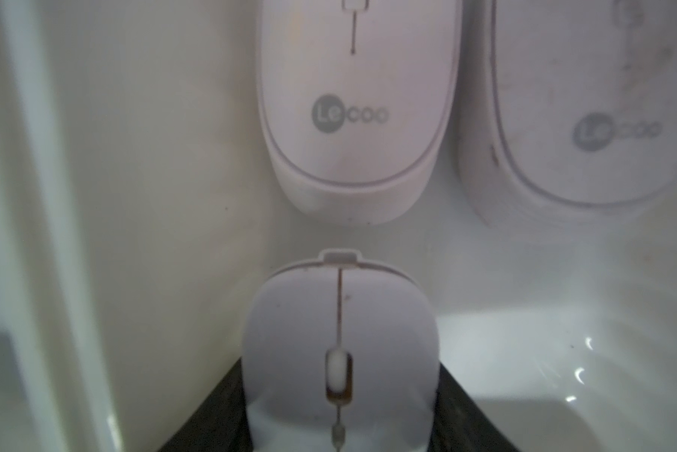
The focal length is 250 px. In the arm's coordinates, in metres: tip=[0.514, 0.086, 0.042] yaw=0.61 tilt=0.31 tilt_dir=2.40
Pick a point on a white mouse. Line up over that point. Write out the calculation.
White mouse: pixel (339, 333)
Spot straight below the gripper: (340, 366)
Gap right in the picture ~ 0.001 m
Gap up in the picture ~ 0.027 m
Picture right, in the arm's axes = (cos(yaw), sin(yaw)) = (cos(0.61), sin(0.61)) = (0.820, 0.573)
Picture up, in the arm's axes = (-sin(yaw), cos(yaw)) = (-0.573, 0.820)
Move = gap right * picture right + gap up * picture up = 0.001 * (0.820, 0.573) + 0.027 * (-0.573, 0.820) = (-0.015, 0.023) m
New position = tip + move = (0.514, 0.086) + (-0.015, 0.023) = (0.499, 0.109) m
Distance to move = sqrt((-0.015)**2 + 0.023**2) = 0.027 m
Lined up to begin with (within 0.02 m)? 0.027 >= 0.02, so no
